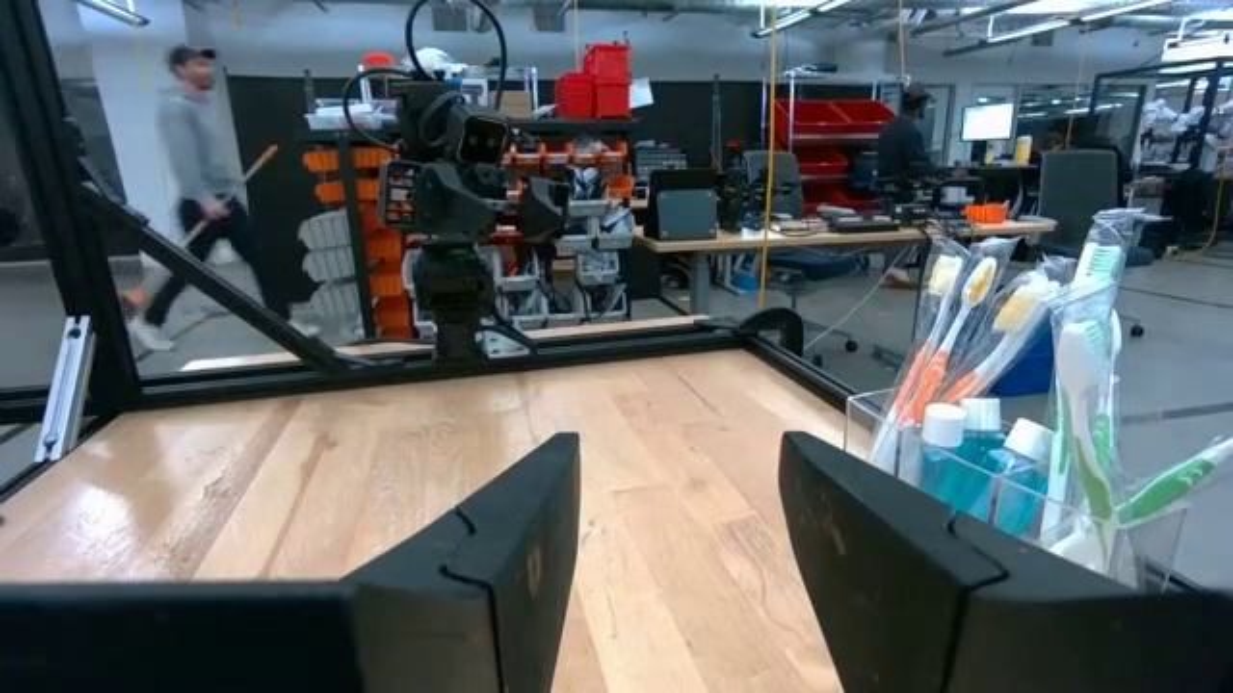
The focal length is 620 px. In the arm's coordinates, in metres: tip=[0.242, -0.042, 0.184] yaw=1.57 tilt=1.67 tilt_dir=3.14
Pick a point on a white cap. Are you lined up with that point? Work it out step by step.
White cap: at (944, 414)
Where the gripper would land if lowered straight down: below the image
Error right in the image ≈ 0.180 m
Error up in the image ≈ 0.247 m
Image right, in the arm's axes = (cos(yaw), sin(yaw)) = (cos(1.57), sin(1.57)) = (0.001, 1.000)
Image up, in the arm's axes = (-sin(yaw), cos(yaw)) = (-1.000, 0.001)
Move = error right × image right + error up × image up = 0.180 × (0.001, 1.000) + 0.247 × (-1.000, 0.001) = (-0.247, 0.180) m
New position = tip + move = (0.242, -0.042) + (-0.247, 0.180) = (-0.005, 0.138) m
Length of the move = √((-0.247)² + 0.180²) = 0.306 m
Lined up (within 0.02 m)? 0.306 ≥ 0.02, so no
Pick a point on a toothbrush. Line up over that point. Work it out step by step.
Toothbrush: at (1022, 316)
Where the gripper would land if lowered straight down: below the image
Error right in the image ≈ 0.221 m
Error up in the image ≈ 0.252 m
Image right, in the arm's axes = (cos(yaw), sin(yaw)) = (cos(1.57), sin(1.57)) = (0.001, 1.000)
Image up, in the arm's axes = (-sin(yaw), cos(yaw)) = (-1.000, 0.001)
Move = error right × image right + error up × image up = 0.221 × (0.001, 1.000) + 0.252 × (-1.000, 0.001) = (-0.252, 0.221) m
New position = tip + move = (0.242, -0.042) + (-0.252, 0.221) = (-0.010, 0.179) m
Length of the move = √((-0.252)² + 0.221²) = 0.335 m
Lined up to begin with (within 0.02 m)? 0.335 ≥ 0.02, so no
